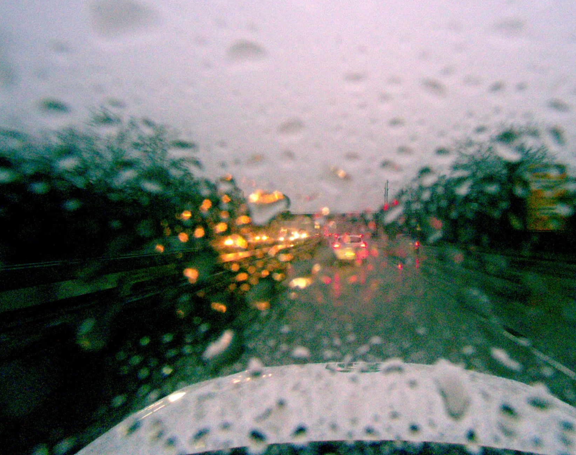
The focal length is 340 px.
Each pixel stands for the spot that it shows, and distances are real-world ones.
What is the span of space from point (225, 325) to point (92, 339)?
7.25 ft

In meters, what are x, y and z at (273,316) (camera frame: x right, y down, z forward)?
(-0.23, 1.68, 6.60)

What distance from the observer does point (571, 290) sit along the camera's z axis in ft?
59.3

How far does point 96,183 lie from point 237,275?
1098 inches

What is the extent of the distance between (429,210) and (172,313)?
46619 mm

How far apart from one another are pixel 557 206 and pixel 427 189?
28624 millimetres

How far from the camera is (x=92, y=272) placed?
13.9 feet

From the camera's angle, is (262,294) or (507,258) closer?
(262,294)

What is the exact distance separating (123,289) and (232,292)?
3712mm

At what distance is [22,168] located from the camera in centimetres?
2614

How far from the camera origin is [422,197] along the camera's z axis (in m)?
47.2

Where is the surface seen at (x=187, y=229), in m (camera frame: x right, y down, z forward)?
(-12.42, 0.32, 47.02)

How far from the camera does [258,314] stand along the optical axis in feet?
22.7

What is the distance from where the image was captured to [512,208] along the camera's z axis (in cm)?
1983

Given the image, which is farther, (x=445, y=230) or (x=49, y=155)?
(x=445, y=230)

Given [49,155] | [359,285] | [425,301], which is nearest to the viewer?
[425,301]

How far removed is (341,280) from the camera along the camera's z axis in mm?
16103

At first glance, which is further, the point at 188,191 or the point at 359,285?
the point at 188,191

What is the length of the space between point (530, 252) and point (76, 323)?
83.5 feet

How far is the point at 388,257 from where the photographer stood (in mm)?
22712

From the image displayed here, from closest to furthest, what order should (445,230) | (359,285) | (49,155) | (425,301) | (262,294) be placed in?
(425,301) < (262,294) < (359,285) < (49,155) < (445,230)

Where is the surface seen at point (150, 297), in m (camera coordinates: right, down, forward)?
(-1.78, 0.94, 4.97)

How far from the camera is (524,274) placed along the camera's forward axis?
19.2 metres
